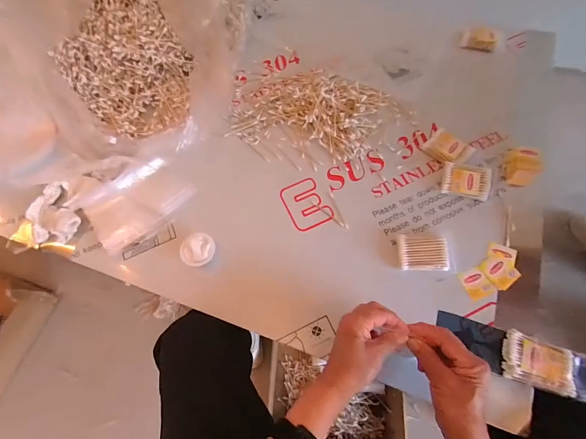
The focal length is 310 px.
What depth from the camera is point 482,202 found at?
526 millimetres

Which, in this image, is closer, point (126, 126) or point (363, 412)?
point (126, 126)

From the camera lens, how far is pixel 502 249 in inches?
19.37

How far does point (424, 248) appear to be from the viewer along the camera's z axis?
48.9cm

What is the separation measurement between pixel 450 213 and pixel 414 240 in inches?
3.42

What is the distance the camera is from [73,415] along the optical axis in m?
0.98

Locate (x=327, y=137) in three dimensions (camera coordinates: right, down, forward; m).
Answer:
(0.063, -0.152, 0.582)

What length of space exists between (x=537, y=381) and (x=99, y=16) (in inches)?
38.68

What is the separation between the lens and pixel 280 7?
769mm

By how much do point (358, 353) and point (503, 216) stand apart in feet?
1.16

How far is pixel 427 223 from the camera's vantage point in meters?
0.52

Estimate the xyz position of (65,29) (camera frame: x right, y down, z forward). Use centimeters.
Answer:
(-49.0, -41.0, 67.7)

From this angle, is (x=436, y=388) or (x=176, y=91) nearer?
(x=436, y=388)

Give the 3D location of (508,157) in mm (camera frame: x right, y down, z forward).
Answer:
(370, -106, 539)

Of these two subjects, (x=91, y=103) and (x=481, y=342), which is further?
(x=91, y=103)

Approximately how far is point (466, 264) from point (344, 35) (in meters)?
0.55

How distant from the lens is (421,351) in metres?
0.37

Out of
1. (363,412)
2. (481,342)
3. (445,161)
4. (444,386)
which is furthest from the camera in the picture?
(363,412)

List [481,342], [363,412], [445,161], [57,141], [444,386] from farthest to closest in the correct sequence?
[363,412], [57,141], [445,161], [481,342], [444,386]

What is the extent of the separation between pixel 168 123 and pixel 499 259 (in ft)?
2.10

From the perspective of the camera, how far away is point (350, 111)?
0.59 meters

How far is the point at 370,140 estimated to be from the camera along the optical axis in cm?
58.6

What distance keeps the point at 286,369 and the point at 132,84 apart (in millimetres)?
773
